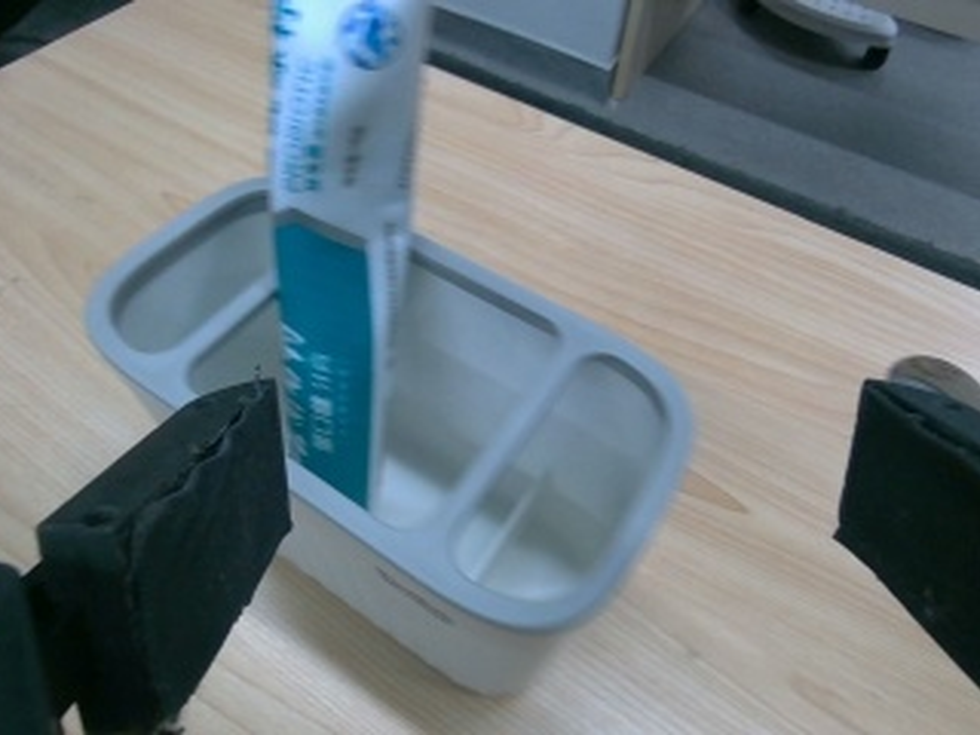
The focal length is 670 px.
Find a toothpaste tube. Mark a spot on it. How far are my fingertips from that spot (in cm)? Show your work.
Where the fingertips would meet: at (559, 406), depth ≈ 11.2 cm
Toothpaste tube: at (347, 41), depth ≈ 13.0 cm
Forward = object depth - fingertip depth = 13.0 - 11.2 = 1.8 cm
Right of the fingertips ≈ -4.0 cm
Down from the fingertips ≈ -7.0 cm
Straight-line distance = √(forward² + right² + down²) = √(1.8² + (-4.0)² + (-7.0)²) = 8.3 cm
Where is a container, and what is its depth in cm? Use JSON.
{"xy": [448, 543], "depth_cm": 13.8}
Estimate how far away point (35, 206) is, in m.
0.340
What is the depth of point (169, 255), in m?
0.185
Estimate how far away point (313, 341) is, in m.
0.174
